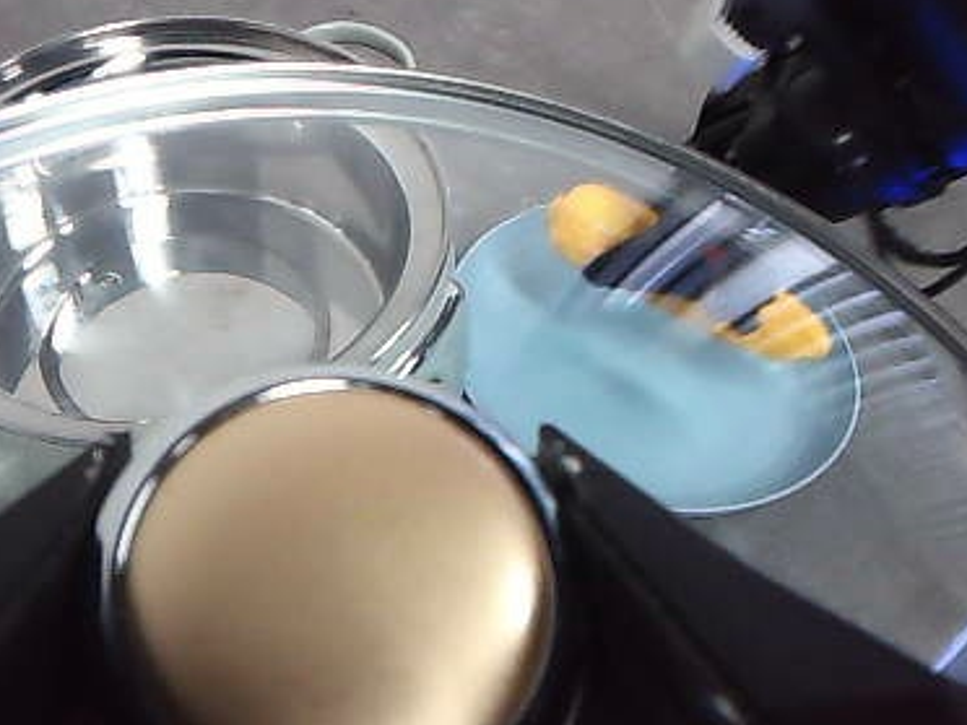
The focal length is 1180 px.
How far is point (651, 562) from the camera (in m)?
0.097
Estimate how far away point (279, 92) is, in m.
0.208
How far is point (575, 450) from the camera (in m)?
0.123
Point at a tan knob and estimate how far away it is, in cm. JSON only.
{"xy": [339, 604], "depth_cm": 9.7}
